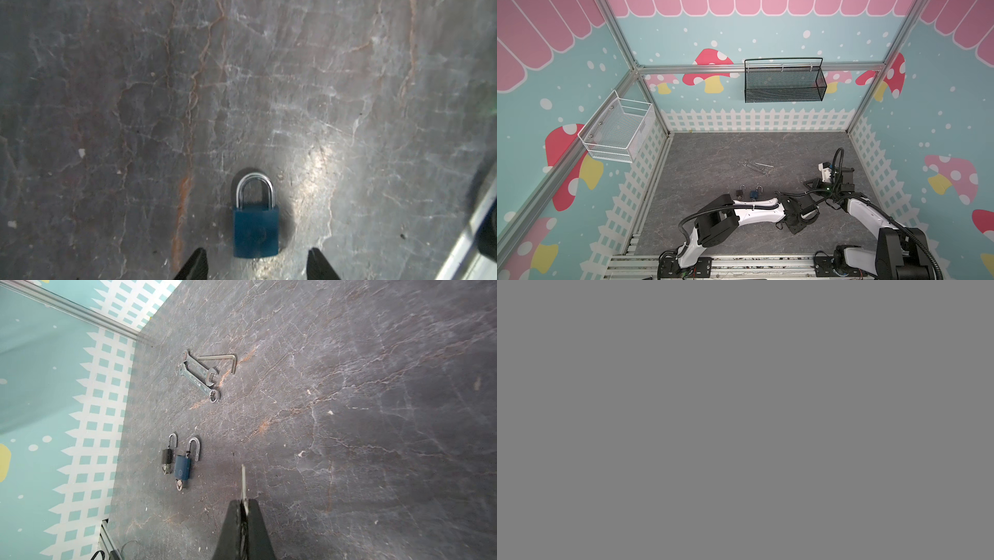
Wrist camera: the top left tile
Expressed in the hand's own frame, the displacement to the blue padlock near (x=256, y=231) is 0.001 m to the right, 0.004 m up and 0.014 m forward.
